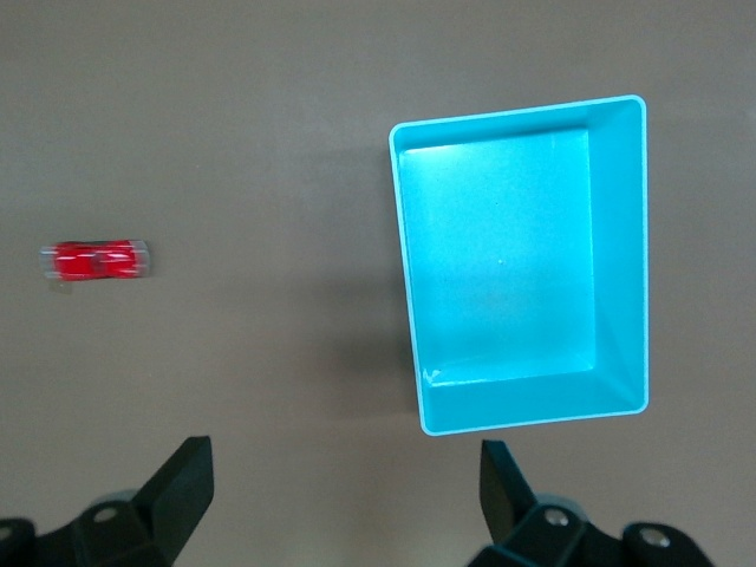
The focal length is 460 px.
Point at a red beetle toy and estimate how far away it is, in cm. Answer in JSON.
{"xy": [113, 259], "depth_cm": 53.2}
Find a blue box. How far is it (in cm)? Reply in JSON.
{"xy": [521, 203], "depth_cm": 53.5}
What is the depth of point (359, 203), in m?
0.538
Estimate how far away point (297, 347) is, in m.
0.570
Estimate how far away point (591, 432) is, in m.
0.588
